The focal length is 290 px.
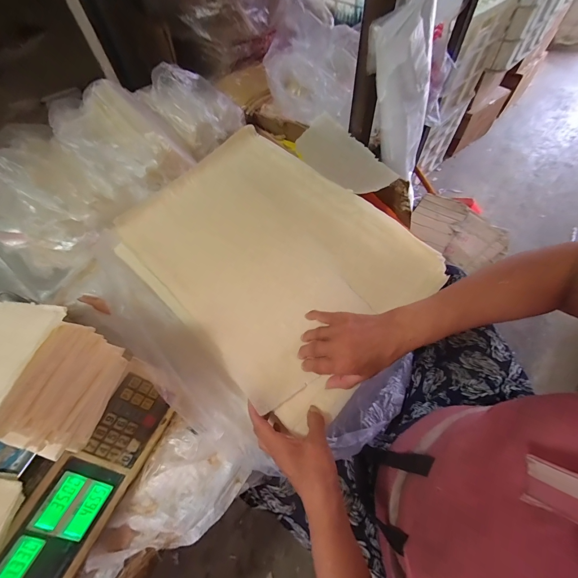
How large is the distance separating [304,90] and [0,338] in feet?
2.590

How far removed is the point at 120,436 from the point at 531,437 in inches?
18.54

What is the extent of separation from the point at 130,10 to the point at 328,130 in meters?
0.676

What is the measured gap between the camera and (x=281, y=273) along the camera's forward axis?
0.495 m

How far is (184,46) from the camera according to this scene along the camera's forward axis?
80.9 centimetres

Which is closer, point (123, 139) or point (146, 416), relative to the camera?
point (146, 416)

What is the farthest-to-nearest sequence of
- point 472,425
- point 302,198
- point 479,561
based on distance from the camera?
point 302,198 → point 472,425 → point 479,561

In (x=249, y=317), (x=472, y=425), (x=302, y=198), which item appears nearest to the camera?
(x=472, y=425)

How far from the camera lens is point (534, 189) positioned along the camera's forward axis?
1.332 meters

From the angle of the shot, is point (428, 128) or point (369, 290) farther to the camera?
point (428, 128)

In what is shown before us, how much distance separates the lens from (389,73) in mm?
459

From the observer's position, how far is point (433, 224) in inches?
42.44

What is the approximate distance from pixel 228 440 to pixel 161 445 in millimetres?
102

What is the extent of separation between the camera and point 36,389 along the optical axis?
270 mm

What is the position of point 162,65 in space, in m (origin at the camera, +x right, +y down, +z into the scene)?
(-0.287, -0.509, 0.653)

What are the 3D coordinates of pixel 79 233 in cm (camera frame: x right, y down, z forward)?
(-43.6, -11.5, 59.8)

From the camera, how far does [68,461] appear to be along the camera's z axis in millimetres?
361

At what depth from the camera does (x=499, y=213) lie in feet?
4.177

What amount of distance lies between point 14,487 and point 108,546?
6.10 inches

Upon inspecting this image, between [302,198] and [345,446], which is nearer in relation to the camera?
[345,446]

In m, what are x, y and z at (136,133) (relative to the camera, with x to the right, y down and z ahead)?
(-0.304, -0.311, 0.574)

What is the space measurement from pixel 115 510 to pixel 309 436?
0.987 feet

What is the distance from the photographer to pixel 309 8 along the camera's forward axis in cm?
83.0
